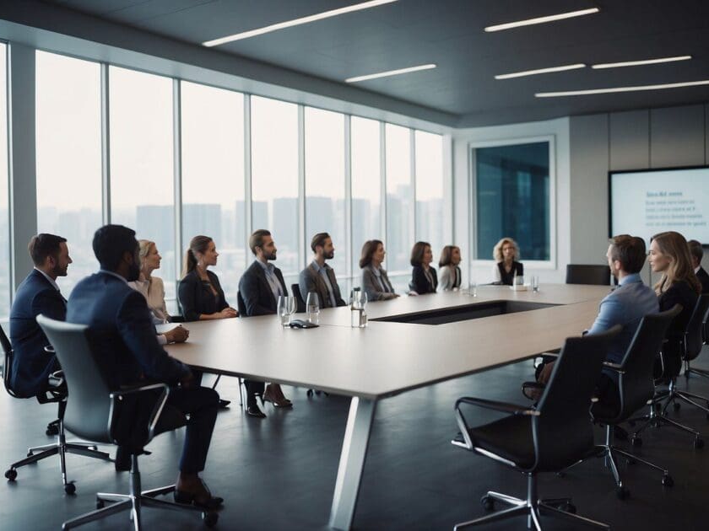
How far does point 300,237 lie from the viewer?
9303mm

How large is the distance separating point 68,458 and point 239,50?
450 centimetres

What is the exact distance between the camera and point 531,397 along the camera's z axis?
3.48 m

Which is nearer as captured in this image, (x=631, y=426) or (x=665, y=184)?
(x=631, y=426)

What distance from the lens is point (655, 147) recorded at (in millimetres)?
9981

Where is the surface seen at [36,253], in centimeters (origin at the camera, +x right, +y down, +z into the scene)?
(-174, -7, 392)

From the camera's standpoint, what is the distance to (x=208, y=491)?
3.35 meters

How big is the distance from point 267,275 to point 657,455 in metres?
3.14

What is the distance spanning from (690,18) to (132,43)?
486 cm

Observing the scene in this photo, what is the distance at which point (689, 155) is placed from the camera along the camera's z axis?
9.70 m

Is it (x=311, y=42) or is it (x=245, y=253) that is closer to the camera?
(x=311, y=42)

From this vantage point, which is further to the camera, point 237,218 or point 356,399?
point 237,218

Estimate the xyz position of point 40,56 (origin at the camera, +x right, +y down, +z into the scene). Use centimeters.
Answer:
(-288, -191, 654)

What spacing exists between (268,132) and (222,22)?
2.65 m

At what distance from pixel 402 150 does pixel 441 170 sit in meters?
1.23

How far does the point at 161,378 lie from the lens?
9.54 feet

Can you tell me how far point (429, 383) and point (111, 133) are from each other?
5.37 metres

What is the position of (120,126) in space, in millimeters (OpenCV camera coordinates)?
(-2345, -1399, 7153)

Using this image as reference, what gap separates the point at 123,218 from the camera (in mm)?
7242

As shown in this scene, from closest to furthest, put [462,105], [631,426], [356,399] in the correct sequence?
[356,399] → [631,426] → [462,105]

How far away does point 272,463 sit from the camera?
4.00m

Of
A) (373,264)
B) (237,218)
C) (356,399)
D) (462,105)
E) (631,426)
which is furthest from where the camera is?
(462,105)

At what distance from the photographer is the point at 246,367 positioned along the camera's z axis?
3082 millimetres
